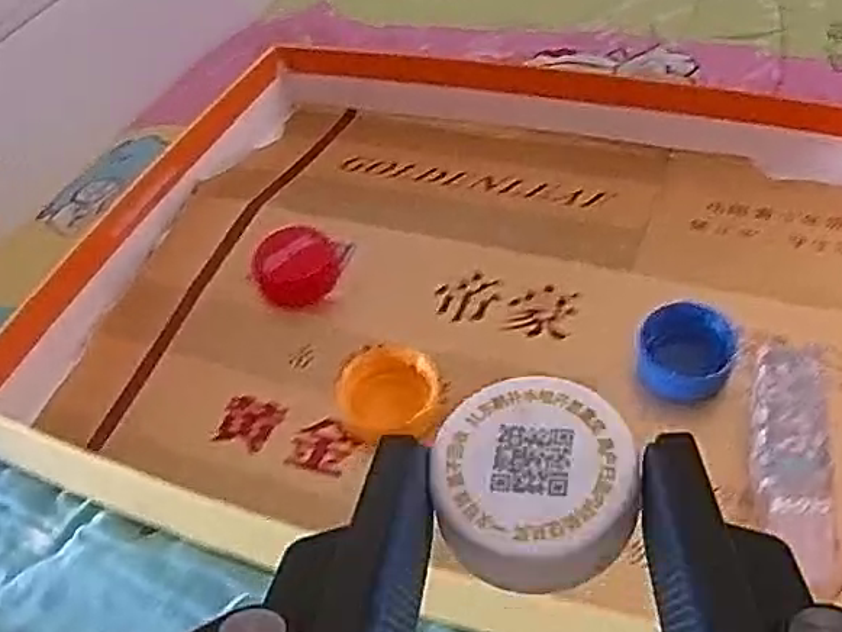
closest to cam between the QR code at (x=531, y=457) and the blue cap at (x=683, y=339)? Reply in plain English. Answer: Should be the QR code.
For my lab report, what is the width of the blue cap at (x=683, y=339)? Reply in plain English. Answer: Approximately 3.1 centimeters.
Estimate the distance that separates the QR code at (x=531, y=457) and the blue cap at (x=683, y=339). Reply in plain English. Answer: It's about 16.7 centimeters.
